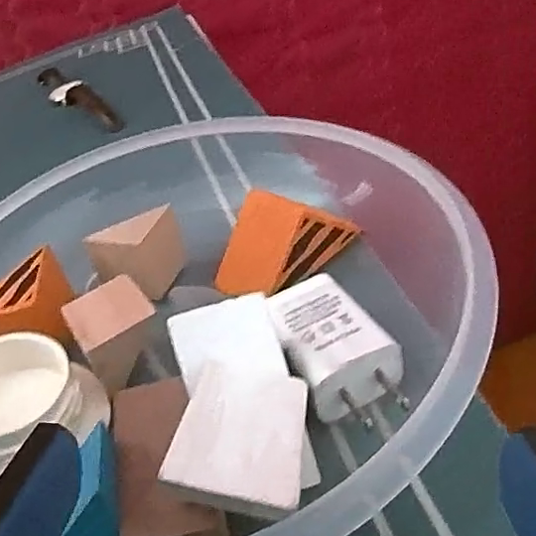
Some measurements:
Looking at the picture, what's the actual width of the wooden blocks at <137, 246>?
Approximately 1.5 in
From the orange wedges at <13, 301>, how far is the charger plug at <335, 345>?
Approximately 4.9 in
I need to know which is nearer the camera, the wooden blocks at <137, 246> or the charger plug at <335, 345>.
The charger plug
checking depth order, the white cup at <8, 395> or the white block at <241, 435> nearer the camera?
The white block
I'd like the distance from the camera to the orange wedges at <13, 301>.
Approximately 8.5 in
